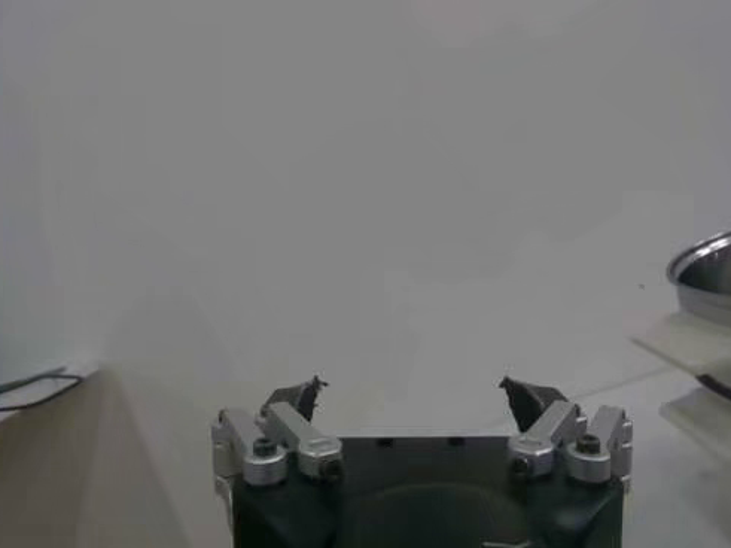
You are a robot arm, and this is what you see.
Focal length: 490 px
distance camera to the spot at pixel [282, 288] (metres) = 0.672
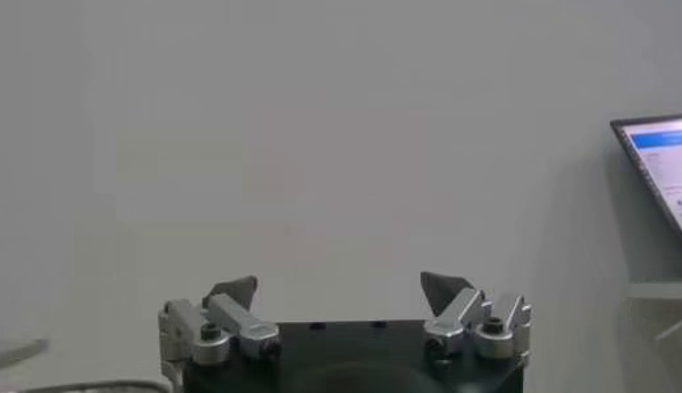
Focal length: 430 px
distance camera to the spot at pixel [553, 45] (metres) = 0.722
